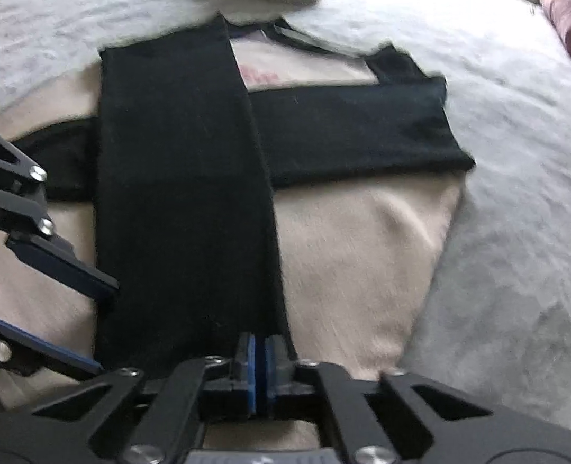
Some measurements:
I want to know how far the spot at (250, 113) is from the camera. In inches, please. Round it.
The camera is 12in from the spot at (250, 113).
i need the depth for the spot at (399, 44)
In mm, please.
About 471mm.
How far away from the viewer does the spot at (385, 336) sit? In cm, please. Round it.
18cm or so.
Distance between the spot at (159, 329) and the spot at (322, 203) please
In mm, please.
Approximately 120mm.
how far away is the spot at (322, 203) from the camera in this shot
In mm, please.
It's roughly 236mm from the lens.
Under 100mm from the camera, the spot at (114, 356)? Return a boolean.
False
